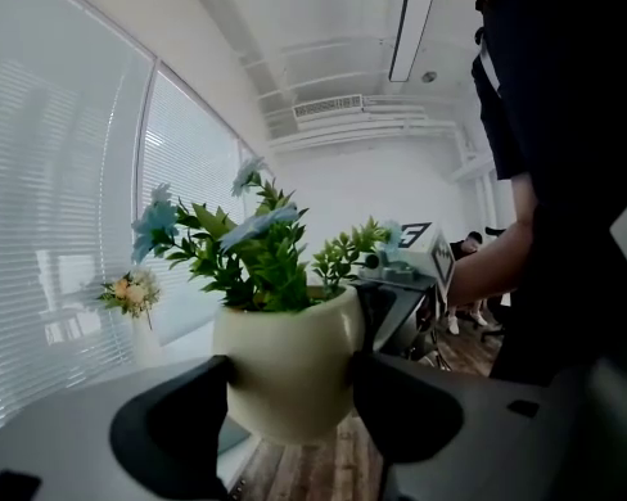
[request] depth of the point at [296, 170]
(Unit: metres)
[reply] 3.205 m
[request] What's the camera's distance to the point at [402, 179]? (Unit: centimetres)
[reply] 295.4 cm
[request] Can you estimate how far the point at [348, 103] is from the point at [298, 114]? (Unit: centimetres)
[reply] 71.0 cm
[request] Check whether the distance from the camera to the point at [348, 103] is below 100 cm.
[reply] No
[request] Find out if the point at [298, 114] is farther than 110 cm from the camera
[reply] Yes
